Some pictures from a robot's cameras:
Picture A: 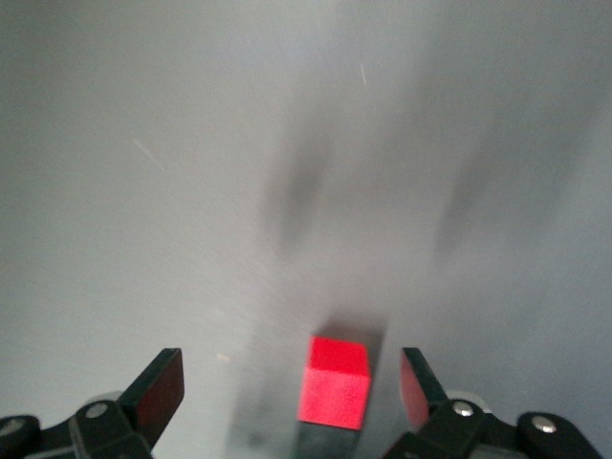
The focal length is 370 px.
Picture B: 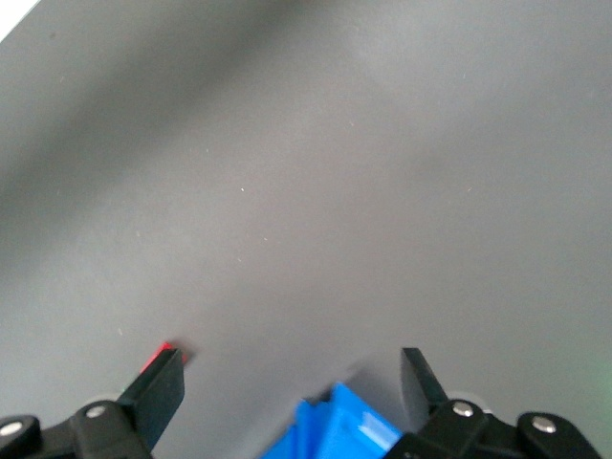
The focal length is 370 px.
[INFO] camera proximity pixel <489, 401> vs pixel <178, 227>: pixel <178, 227>
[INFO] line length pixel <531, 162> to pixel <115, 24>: 518mm
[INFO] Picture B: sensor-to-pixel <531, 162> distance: 462mm
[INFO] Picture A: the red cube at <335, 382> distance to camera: 193mm
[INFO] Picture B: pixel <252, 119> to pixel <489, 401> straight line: 508mm
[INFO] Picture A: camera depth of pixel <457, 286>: 217mm
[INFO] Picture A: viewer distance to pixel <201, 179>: 216mm
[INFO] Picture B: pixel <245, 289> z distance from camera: 476mm
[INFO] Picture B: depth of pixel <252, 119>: 436mm
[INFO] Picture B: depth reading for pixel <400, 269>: 480mm
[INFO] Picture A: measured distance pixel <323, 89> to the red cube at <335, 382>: 156mm
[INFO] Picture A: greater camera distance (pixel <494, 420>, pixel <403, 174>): pixel <403, 174>
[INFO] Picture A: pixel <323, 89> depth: 200mm
